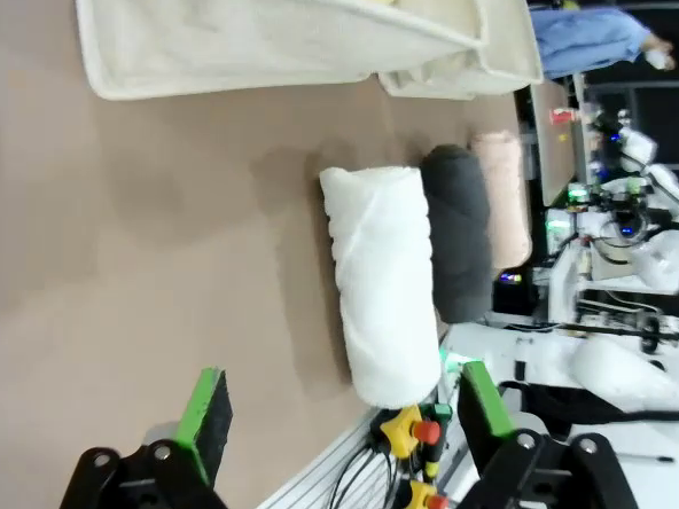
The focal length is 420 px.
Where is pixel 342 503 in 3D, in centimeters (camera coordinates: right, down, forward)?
(0.5, 42.1, 61.6)

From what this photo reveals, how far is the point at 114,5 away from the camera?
0.17m

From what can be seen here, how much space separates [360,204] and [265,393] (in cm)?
16.3

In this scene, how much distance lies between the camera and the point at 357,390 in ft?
1.21

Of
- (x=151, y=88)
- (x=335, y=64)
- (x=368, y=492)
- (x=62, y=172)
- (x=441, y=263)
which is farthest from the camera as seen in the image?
(x=368, y=492)

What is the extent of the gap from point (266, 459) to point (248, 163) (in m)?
0.23

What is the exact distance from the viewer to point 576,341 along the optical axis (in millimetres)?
741

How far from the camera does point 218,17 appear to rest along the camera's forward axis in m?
0.15

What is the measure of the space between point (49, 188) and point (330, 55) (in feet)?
0.61

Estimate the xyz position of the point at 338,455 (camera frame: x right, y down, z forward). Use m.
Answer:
(-0.001, 0.321, 0.611)

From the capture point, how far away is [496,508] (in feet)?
0.23

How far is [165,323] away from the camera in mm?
241

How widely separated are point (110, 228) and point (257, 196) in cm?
11.4

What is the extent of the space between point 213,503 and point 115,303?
6.88 inches

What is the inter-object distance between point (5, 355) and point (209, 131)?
19.0cm

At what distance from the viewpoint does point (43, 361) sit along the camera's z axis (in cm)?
17.8

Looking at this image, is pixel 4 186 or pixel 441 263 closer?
pixel 4 186

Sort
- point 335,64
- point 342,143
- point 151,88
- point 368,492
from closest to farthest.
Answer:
1. point 151,88
2. point 335,64
3. point 342,143
4. point 368,492

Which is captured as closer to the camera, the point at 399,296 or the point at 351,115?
the point at 399,296

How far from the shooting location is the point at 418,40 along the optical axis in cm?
24.4

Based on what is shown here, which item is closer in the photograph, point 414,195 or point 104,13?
point 104,13

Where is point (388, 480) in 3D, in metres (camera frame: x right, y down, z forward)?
(0.095, 0.440, 0.722)

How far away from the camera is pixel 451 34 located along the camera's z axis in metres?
0.25
